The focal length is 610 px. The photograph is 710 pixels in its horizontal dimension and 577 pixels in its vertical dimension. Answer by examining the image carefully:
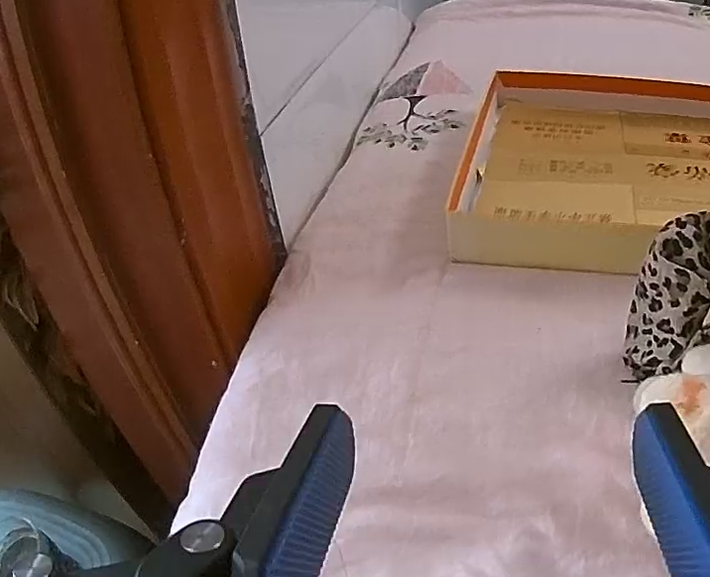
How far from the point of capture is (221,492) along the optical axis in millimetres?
255

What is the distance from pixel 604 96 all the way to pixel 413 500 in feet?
1.281

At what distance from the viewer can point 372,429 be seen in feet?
0.879

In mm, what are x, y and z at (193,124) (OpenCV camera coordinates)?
(-83, -80, 292)

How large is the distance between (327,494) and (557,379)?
0.195 metres

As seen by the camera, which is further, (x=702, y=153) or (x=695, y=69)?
(x=695, y=69)

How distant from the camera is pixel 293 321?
33.4cm

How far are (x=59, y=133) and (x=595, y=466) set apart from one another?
0.957ft

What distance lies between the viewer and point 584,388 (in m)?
0.265

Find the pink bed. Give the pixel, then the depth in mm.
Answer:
(503, 458), 245 mm

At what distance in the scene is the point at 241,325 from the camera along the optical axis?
0.358 m

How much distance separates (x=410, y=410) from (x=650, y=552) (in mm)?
122

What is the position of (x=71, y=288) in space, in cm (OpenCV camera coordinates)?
(-17.2, 0.2, 34.0)

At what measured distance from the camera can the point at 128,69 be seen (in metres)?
0.252

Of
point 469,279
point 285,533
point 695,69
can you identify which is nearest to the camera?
point 285,533

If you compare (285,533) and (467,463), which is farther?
(467,463)

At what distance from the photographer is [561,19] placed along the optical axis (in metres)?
0.690

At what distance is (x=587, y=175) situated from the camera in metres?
0.393
